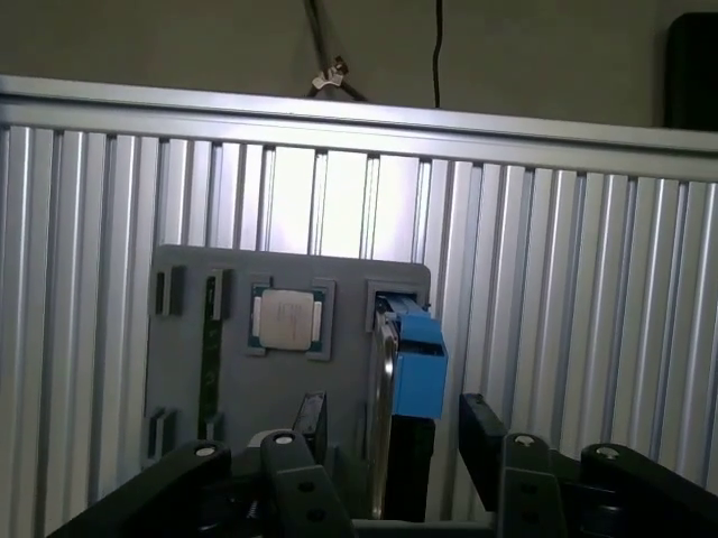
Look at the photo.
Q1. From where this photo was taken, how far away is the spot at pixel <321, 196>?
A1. It's about 33.2 centimetres away.

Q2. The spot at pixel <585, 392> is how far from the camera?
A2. Roughly 34.1 centimetres from the viewpoint.

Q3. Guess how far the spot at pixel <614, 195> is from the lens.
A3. That's 33.5 centimetres.

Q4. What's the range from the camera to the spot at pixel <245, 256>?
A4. That's 32.4 centimetres.

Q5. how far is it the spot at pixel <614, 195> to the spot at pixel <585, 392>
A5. 15.3 centimetres

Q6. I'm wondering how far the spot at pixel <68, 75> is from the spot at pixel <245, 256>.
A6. Approximately 110.2 centimetres.

